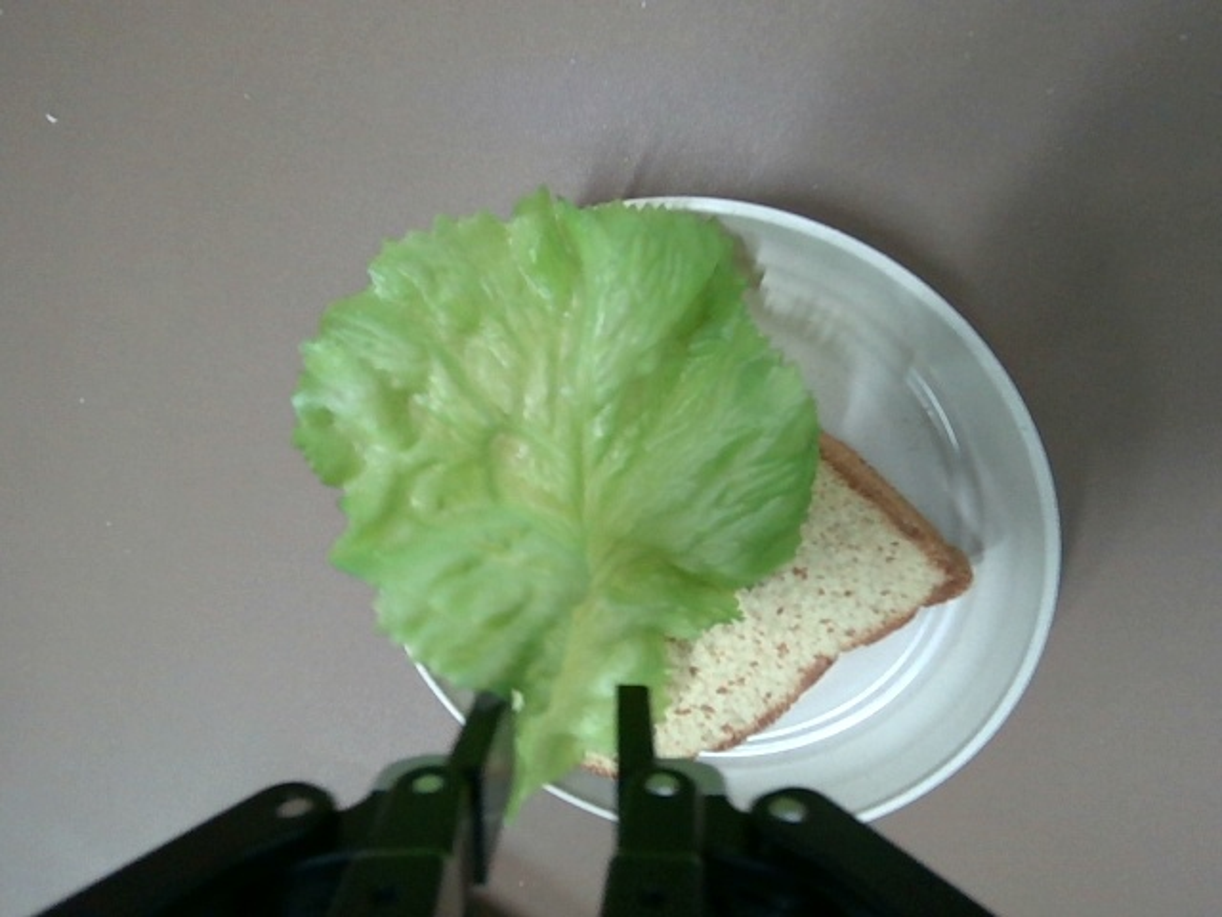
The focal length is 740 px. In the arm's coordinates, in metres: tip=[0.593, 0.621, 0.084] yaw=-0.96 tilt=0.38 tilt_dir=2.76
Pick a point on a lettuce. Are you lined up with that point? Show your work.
Lettuce: at (564, 461)
Where the gripper would land: (566, 730)
Error right in the picture ≈ -0.001 m
Error up in the picture ≈ 0.061 m
Picture right, in the arm's axes = (cos(yaw), sin(yaw)) = (cos(-0.96), sin(-0.96)) = (0.574, -0.819)
Picture up, in the arm's axes = (-sin(yaw), cos(yaw)) = (0.819, 0.574)
Move = error right * picture right + error up * picture up = -0.001 * (0.574, -0.819) + 0.061 * (0.819, 0.574) = (0.049, 0.036) m
New position = tip + move = (0.593, 0.621) + (0.049, 0.036) = (0.642, 0.657) m
Length of the move = sqrt(0.049^2 + 0.036^2) = 0.061 m
Lined up (within 0.02 m)? 0.061 >= 0.02, so no
